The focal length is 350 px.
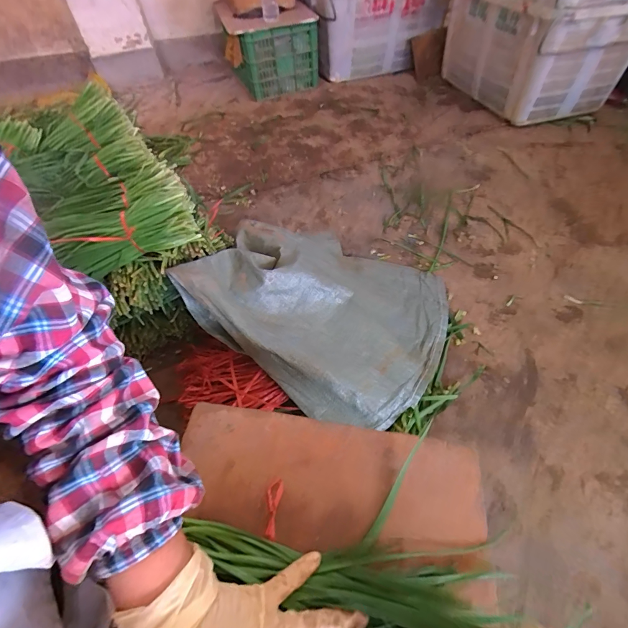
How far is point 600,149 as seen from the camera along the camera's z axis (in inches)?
43.29

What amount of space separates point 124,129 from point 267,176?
0.43 m

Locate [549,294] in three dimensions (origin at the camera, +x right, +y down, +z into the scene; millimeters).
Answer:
(534, -44, 787)

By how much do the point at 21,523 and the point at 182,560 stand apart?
112mm

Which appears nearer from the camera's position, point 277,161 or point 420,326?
point 420,326

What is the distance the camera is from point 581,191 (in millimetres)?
988

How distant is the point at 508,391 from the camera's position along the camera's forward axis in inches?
26.04

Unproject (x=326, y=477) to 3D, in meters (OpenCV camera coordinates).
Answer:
(0.014, 0.174, 0.368)

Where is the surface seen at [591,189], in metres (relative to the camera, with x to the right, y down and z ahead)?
(0.796, -0.357, 0.997)

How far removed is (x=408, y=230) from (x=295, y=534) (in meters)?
0.80

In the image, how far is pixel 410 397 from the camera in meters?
0.62

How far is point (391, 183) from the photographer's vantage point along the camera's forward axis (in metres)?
1.06

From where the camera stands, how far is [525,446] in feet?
1.97

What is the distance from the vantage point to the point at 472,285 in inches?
32.45

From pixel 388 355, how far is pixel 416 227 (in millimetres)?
447

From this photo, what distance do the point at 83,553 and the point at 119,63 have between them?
185.2cm

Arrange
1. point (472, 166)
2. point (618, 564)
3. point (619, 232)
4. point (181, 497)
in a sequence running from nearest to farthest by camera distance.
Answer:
1. point (181, 497)
2. point (618, 564)
3. point (619, 232)
4. point (472, 166)

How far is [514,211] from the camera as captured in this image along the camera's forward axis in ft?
3.23

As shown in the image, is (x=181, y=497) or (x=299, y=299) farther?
(x=299, y=299)

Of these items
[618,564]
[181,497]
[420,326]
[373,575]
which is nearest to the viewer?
[181,497]

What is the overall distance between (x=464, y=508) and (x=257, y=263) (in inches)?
19.97

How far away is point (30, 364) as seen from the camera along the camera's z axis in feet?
0.77

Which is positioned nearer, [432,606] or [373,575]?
[432,606]
